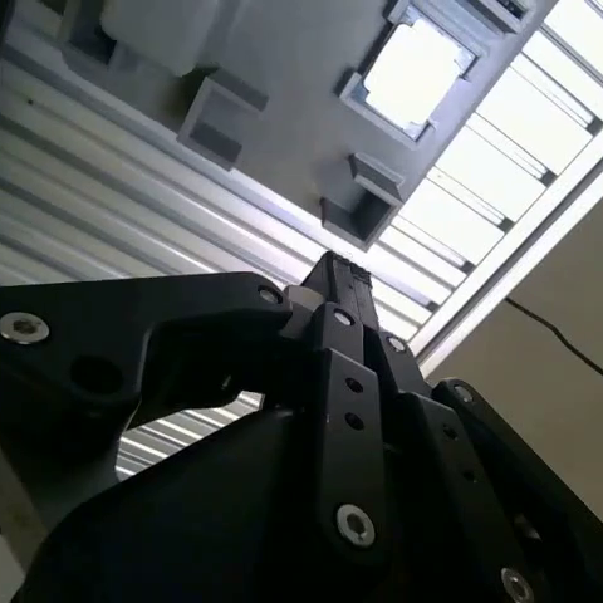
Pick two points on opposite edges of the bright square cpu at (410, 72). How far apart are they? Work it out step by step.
Physical size: about 4.3 cm
Edges: (381, 51), (444, 97)
Size in pixels = sqrt((444 - 381)^2 + (97 - 51)^2) = 78 px
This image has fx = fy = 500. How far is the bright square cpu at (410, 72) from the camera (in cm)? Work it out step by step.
Distance from the camera = focal length * physical size / size in pixels = 500 * 4.3 / 78 = 27.6 cm
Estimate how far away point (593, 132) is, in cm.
31.0
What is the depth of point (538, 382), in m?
1.384
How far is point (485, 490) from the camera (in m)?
0.081
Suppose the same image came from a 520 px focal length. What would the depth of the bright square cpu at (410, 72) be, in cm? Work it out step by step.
Distance from the camera = focal length * physical size / size in pixels = 520 * 4.3 / 78 = 28.7 cm
